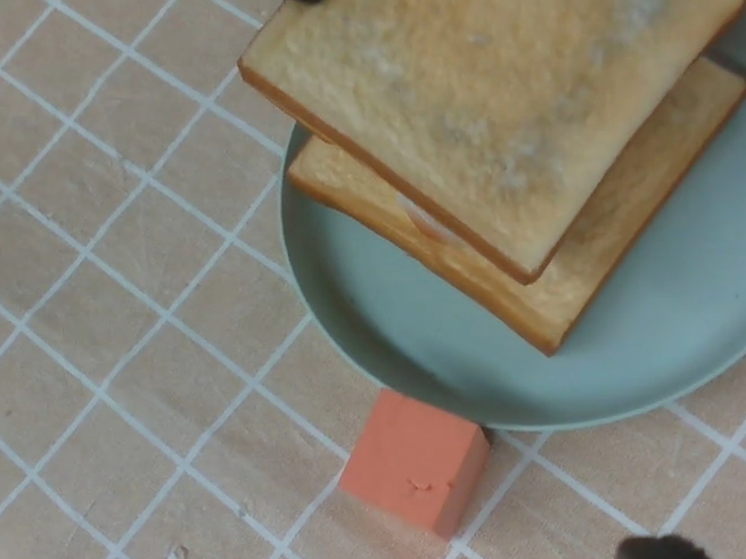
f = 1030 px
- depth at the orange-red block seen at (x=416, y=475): 32.3 cm
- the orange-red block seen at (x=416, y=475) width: 4.3 cm
